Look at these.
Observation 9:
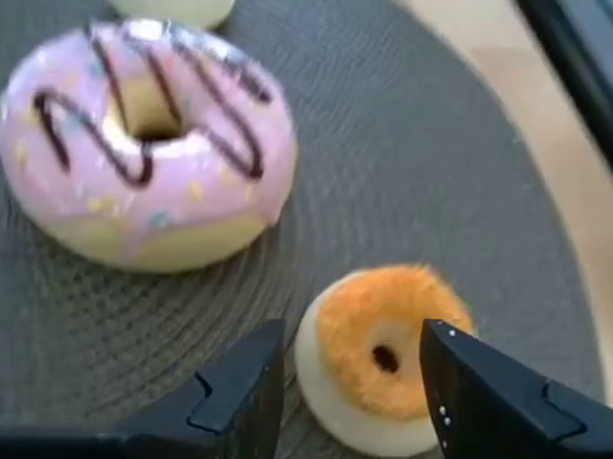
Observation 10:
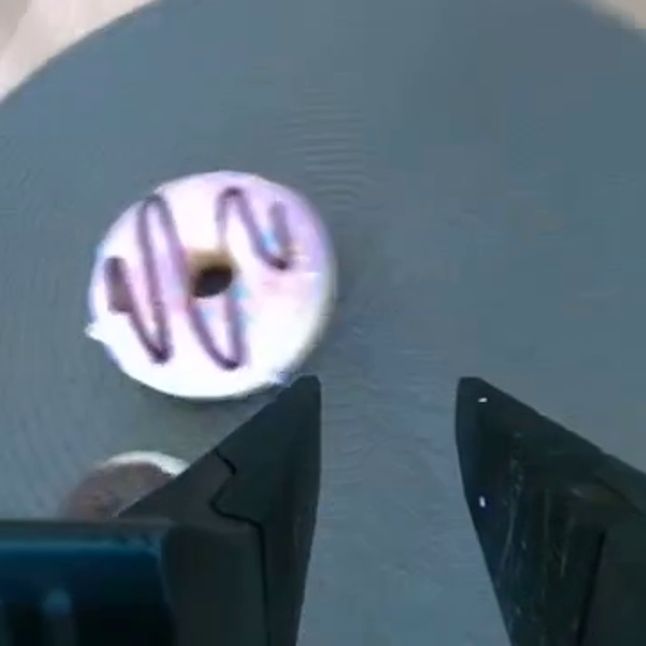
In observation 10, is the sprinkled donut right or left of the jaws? Left
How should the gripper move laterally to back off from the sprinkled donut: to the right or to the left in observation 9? Right
